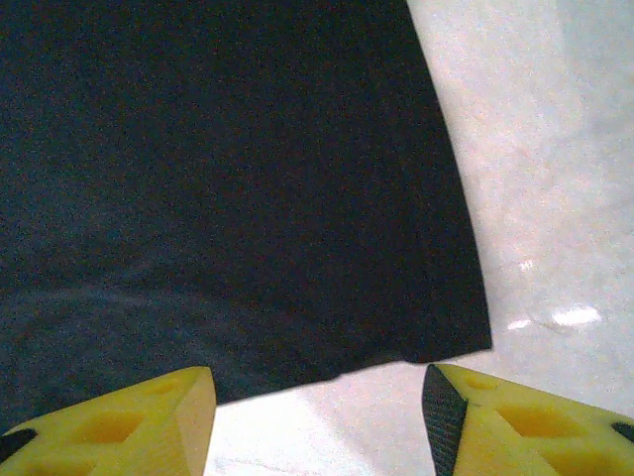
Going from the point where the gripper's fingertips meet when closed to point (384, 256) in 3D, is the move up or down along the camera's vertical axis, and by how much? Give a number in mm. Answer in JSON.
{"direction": "up", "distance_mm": 27}

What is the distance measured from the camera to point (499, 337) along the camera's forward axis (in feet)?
0.566

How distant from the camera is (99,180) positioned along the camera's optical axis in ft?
0.660

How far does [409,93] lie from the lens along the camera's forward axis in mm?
153

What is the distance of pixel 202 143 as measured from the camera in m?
0.181

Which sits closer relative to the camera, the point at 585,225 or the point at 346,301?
the point at 585,225

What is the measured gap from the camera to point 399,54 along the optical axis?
0.493ft

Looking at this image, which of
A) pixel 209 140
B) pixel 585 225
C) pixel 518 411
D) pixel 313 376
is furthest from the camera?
pixel 313 376

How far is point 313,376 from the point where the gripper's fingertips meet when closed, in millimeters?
114

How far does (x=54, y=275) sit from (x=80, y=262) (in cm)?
2.3

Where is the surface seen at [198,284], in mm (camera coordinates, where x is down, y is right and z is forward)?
(23, -59, 203)

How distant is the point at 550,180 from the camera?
15.0 centimetres

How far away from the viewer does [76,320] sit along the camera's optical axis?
0.764ft

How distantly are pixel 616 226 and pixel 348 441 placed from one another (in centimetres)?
16.3

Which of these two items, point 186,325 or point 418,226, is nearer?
point 418,226

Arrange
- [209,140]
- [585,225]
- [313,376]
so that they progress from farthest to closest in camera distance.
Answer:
[313,376]
[209,140]
[585,225]

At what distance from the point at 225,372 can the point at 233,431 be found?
0.044 m

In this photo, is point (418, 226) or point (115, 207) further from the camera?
point (115, 207)

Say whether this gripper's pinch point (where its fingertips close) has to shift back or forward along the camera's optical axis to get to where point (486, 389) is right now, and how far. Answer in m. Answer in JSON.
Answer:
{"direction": "back", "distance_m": 0.018}

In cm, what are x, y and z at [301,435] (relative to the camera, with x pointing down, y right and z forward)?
(11.0, -0.6, 21.7)

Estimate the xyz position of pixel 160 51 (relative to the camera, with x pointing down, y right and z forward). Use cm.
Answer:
(-8.5, -6.8, 17.4)

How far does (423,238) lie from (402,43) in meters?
0.079

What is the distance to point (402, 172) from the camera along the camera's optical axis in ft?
0.532

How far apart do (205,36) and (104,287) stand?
14.6 centimetres

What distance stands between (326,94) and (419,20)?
1.74 inches

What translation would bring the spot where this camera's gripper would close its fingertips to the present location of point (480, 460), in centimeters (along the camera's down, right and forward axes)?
(0.1, 2.6, -3.0)

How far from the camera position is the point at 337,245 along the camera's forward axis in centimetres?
17.8
